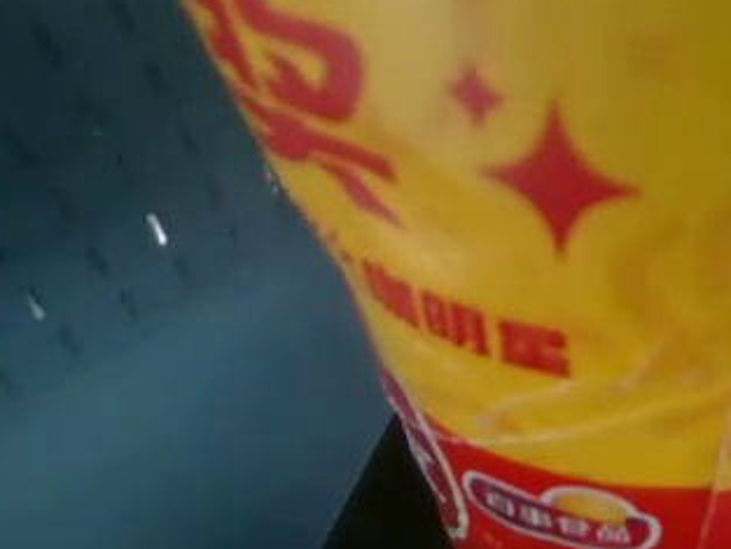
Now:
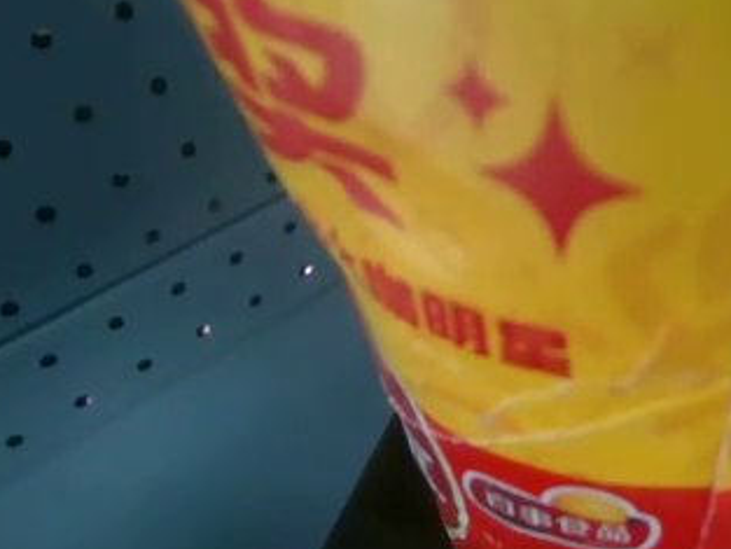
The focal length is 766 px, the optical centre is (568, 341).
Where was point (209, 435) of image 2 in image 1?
[139, 405]
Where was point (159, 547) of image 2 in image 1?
[91, 520]
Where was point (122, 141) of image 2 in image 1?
[13, 98]
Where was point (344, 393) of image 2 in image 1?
[279, 355]
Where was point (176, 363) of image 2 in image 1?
[101, 333]
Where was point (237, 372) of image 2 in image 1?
[167, 340]
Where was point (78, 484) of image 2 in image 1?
[4, 463]
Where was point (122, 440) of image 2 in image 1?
[49, 415]
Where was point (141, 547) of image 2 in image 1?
[72, 522]
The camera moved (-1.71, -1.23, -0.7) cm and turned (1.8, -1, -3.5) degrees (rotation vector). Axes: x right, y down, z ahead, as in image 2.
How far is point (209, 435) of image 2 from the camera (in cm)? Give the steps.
In image 1: (139, 405)
Lens distortion: small
With the camera's turn undone = (139, 405) rotated by (-1.8, 1, 3.5) degrees = (152, 403)
Parallax in x = 152 - 209 = -57 px
Pixels from centre = 152 - 568 = -416 px
Depth = (focal length · move right - pixels from centre · move ahead) / parallax = (766 · (-1.71) - (-416) · (-0.7)) / (-57) = (-1309.86 - 291.2) / (-57) = -1601.06 / (-57) = 28.1 cm
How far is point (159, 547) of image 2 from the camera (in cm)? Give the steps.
In image 1: (91, 520)
Lens distortion: small
With the camera's turn undone = (91, 520) rotated by (-1.8, 1, 3.5) degrees = (95, 514)
Parallax in x = 95 - 159 = -64 px
Pixels from centre = 95 - 568 = -473 px
Depth = (focal length · move right - pixels from centre · move ahead) / parallax = (766 · (-1.71) - (-473) · (-0.7)) / (-64) = (-1309.86 - 331.1) / (-64) = -1640.96 / (-64) = 25.6 cm
